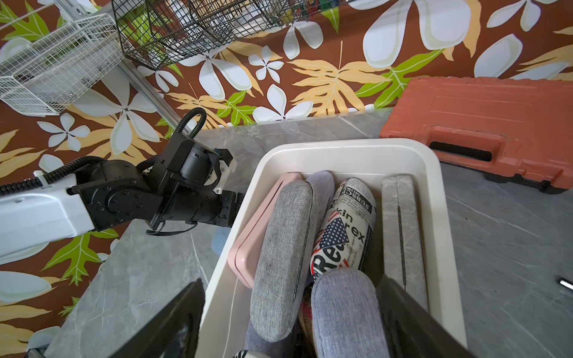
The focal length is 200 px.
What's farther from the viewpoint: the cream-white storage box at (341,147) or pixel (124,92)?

That's pixel (124,92).

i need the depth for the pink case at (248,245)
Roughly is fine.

The depth is 234 millimeters.

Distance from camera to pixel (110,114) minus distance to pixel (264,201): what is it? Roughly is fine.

by 361 millimeters

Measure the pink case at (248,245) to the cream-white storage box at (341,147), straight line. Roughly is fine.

Close to 167 millimeters.

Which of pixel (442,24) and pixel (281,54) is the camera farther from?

The more distant is pixel (281,54).

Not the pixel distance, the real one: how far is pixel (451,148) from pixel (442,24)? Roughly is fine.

Straight line: 224 millimeters.

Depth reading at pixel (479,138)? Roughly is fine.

I'd estimate 335 millimeters.

